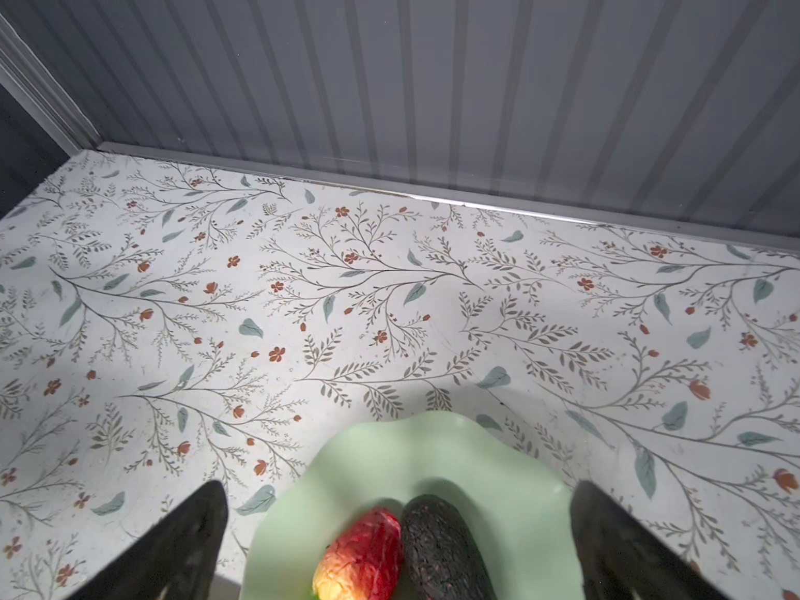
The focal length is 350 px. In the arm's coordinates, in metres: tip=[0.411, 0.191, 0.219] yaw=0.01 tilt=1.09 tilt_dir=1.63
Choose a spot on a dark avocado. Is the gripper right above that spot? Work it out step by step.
Dark avocado: at (443, 563)
Where the gripper would land: (417, 538)
Gap right in the picture ≈ 0.017 m
Gap up in the picture ≈ -0.012 m
Picture right, in the arm's axes = (cos(yaw), sin(yaw)) = (cos(0.01), sin(0.01)) = (1.000, 0.010)
Picture up, in the arm's axes = (-sin(yaw), cos(yaw)) = (-0.010, 1.000)
Move = gap right × picture right + gap up × picture up = 0.017 × (1.000, 0.010) + (-0.012) × (-0.010, 1.000) = (0.017, -0.012) m
New position = tip + move = (0.411, 0.191) + (0.017, -0.012) = (0.428, 0.179) m
Distance to move = √(0.017² + (-0.012)²) = 0.021 m
Lined up (within 0.02 m)? 0.021 ≥ 0.02, so no
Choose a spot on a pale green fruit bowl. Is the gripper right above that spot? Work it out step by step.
Pale green fruit bowl: at (382, 463)
Where the gripper would land: (417, 538)
Gap right in the picture ≈ -0.025 m
Gap up in the picture ≈ 0.045 m
Picture right, in the arm's axes = (cos(yaw), sin(yaw)) = (cos(0.01), sin(0.01)) = (1.000, 0.010)
Picture up, in the arm's axes = (-sin(yaw), cos(yaw)) = (-0.010, 1.000)
Move = gap right × picture right + gap up × picture up = -0.025 × (1.000, 0.010) + 0.045 × (-0.010, 1.000) = (-0.025, 0.045) m
New position = tip + move = (0.411, 0.191) + (-0.025, 0.045) = (0.386, 0.236) m
Distance to move = √((-0.025)² + 0.045²) = 0.051 m
Lined up (within 0.02 m)? 0.051 ≥ 0.02, so no
